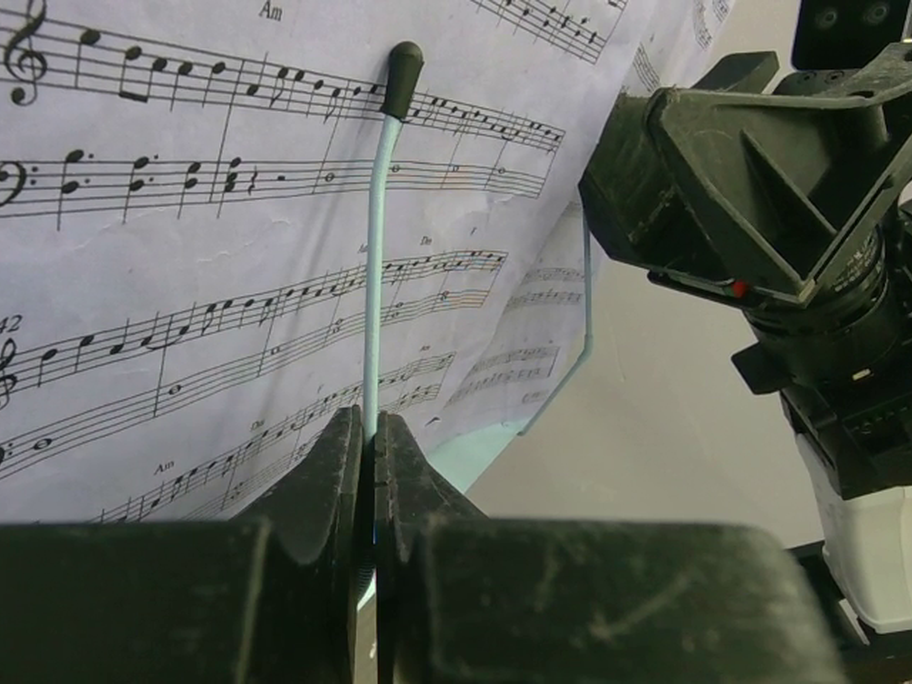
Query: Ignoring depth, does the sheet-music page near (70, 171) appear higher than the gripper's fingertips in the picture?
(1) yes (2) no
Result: (1)
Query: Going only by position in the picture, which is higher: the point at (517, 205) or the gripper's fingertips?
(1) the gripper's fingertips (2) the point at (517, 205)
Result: (2)
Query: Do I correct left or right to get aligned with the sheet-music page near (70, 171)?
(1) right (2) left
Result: (2)
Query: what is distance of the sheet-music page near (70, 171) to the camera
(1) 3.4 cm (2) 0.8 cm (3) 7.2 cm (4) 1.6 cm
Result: (3)
